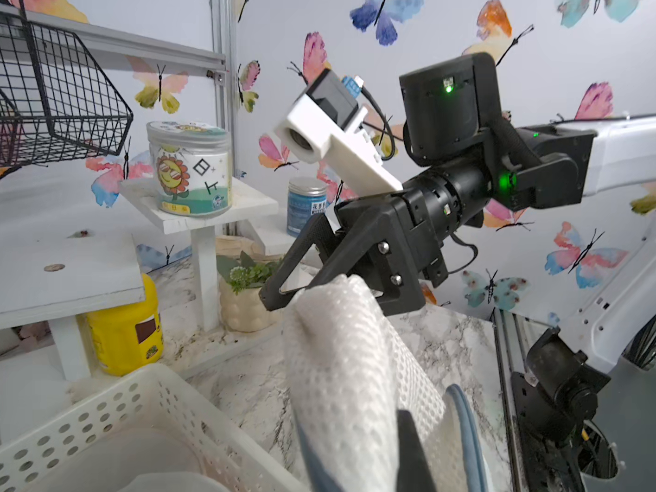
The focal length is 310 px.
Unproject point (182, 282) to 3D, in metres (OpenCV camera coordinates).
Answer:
(-0.291, 0.071, 0.699)

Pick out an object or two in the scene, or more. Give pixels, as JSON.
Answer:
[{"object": "laundry bag", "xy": [342, 349]}]

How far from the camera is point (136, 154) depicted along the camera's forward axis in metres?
0.657

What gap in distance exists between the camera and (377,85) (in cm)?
66.1

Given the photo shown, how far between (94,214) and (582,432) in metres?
0.847

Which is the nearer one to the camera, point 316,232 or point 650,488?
point 316,232

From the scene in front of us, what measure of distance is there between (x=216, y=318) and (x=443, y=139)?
46.8cm

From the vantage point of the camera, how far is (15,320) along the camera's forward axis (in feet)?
1.120

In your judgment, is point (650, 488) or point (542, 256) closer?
point (650, 488)

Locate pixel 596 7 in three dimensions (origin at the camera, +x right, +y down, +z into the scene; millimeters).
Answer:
(456, -381, 466)

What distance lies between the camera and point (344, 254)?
175 mm

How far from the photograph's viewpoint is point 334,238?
0.779 feet

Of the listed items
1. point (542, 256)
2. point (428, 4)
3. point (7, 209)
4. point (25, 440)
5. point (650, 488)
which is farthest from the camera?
point (542, 256)

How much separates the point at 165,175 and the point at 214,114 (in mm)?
463

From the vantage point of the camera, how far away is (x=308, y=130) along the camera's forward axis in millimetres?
184

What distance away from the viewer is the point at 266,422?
1.419ft

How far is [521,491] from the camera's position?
0.353 metres

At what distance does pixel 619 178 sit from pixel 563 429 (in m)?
0.331
